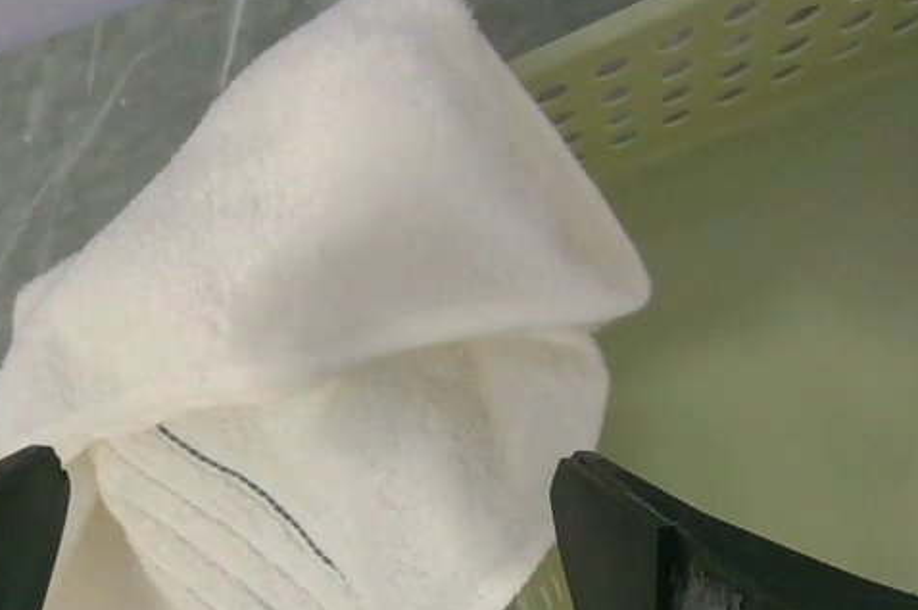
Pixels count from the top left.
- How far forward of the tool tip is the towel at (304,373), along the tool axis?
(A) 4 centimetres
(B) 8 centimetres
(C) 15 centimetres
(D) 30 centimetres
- A
